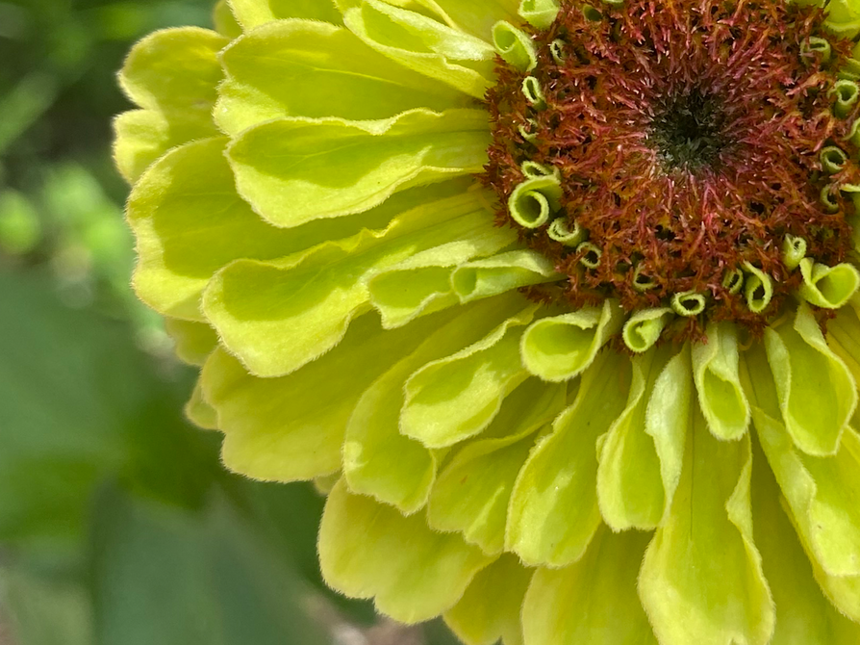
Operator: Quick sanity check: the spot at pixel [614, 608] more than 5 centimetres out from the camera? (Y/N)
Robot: Y
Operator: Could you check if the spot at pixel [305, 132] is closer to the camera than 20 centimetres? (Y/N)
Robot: Y
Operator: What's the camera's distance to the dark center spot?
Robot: As far as I can tell, the dark center spot is 12.9 centimetres from the camera.
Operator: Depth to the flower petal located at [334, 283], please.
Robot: The distance between the lens and the flower petal located at [334, 283] is 11.9 centimetres.
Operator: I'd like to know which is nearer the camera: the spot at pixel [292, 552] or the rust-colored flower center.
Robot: The nearer to the camera, of the spot at pixel [292, 552] and the rust-colored flower center, is the rust-colored flower center.
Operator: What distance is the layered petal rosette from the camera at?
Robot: Measured from the camera, the layered petal rosette is 12.8 centimetres away.
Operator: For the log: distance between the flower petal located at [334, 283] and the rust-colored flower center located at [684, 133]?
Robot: The distance of the flower petal located at [334, 283] from the rust-colored flower center located at [684, 133] is about 2.9 centimetres.
